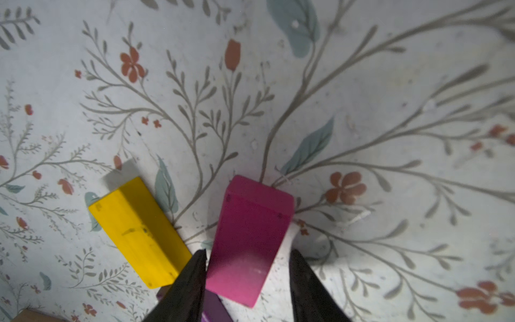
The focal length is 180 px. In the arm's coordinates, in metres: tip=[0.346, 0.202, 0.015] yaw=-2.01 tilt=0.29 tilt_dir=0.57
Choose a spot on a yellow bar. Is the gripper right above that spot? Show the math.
Yellow bar: pixel (136, 231)
Going straight down, the gripper lands at: (250, 260)
Gap right in the picture ~ -0.060 m
Gap up in the picture ~ 0.014 m
Picture right, in the arm's axes = (cos(yaw), sin(yaw)) = (cos(-2.01), sin(-2.01)) = (-0.425, -0.905)
Picture up, in the arm's axes = (-sin(yaw), cos(yaw)) = (0.905, -0.425)
Move = gap right * picture right + gap up * picture up = -0.060 * (-0.425, -0.905) + 0.014 * (0.905, -0.425) = (0.038, 0.048) m
Target = tip + move = (0.346, 0.202) + (0.038, 0.048) = (0.384, 0.250) m
Length of the move = sqrt(0.038**2 + 0.048**2) = 0.061 m
Lined up (within 0.02 m)? 0.061 >= 0.02, so no
